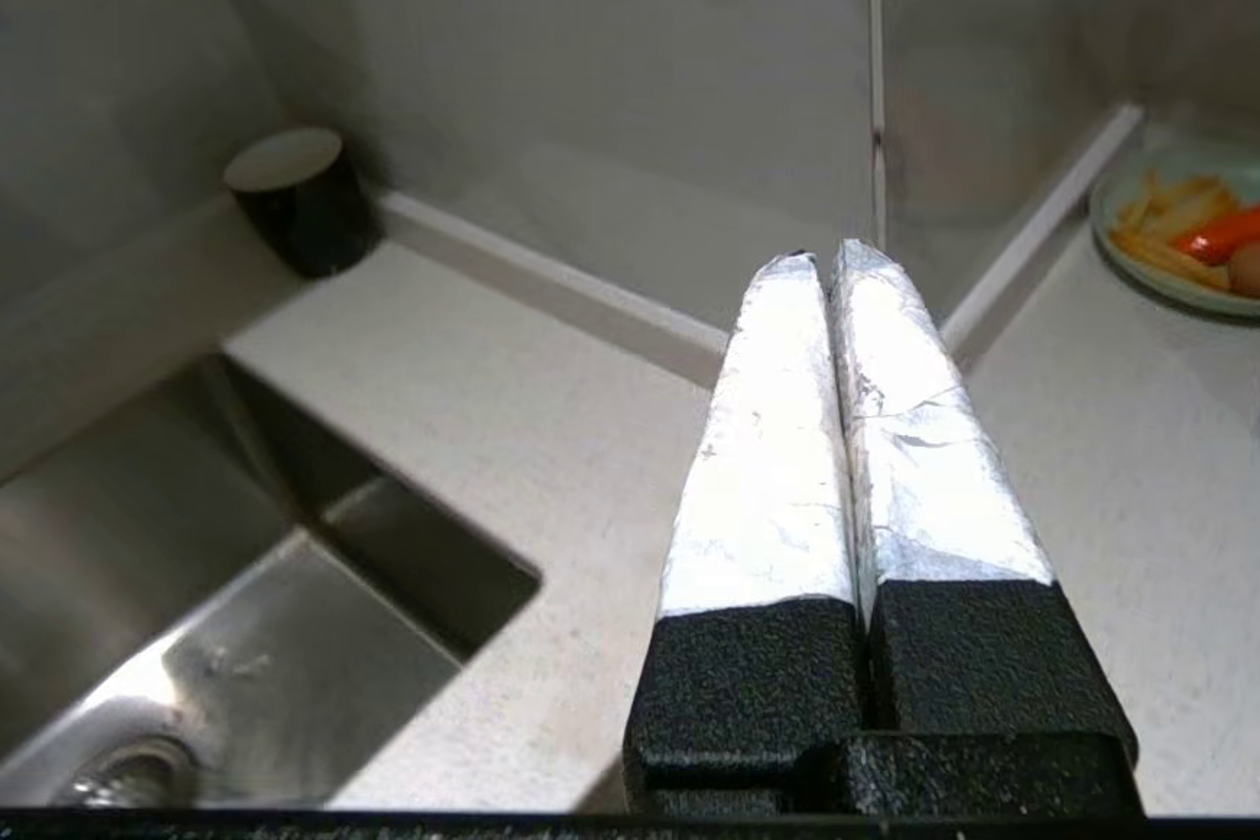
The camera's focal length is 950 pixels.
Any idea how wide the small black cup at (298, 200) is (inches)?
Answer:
That'd be about 3.4 inches.
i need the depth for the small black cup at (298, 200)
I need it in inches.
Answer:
Looks like 28.4 inches.
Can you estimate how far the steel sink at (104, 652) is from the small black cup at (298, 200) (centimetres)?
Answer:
Estimated: 39.7 centimetres.
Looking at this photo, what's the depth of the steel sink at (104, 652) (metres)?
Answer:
The camera is 0.749 metres from the steel sink at (104, 652).
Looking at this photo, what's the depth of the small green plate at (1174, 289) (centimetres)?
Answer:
About 62.8 centimetres from the camera.
